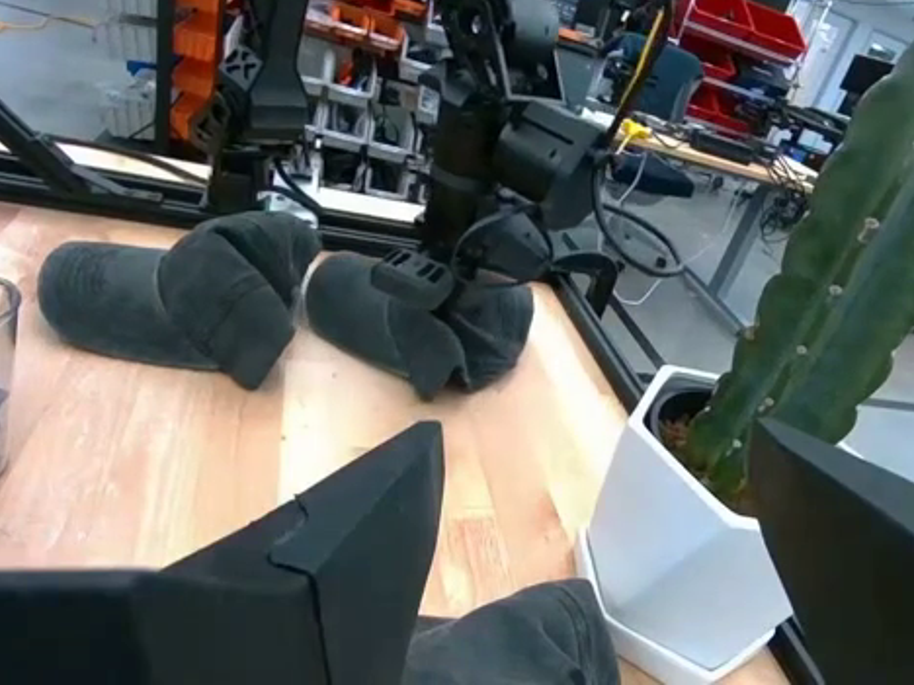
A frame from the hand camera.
the hat seen at column 182, row 307 offset from gripper (L/R) ... Left by 26.4 cm.
estimated depth of the hat seen at column 182, row 307 ... 45.1 cm.
